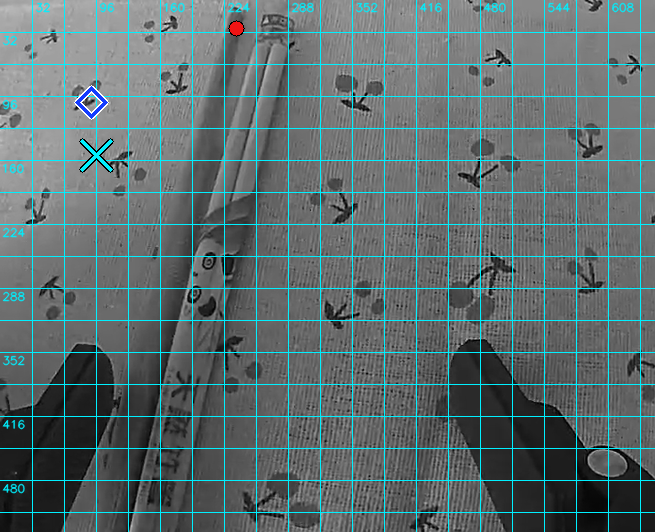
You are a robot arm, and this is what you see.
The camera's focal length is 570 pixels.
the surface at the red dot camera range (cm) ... 16.2
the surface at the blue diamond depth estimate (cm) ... 15.8
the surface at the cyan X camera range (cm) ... 15.1
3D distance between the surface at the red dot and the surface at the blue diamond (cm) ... 5.0
